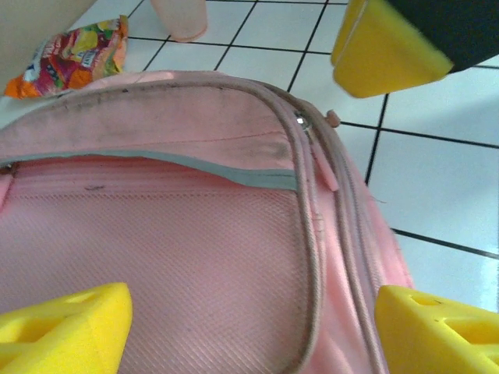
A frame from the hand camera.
If the packet at 71,58 tows the cup at 180,15 behind it, which way is the pair heading in the image, left or right?
[1] left
[2] right
[1] left
Say someone nudges the packet at 71,58 straight toward the middle of the picture. Would it slide left or right?
[1] left
[2] right
[2] right
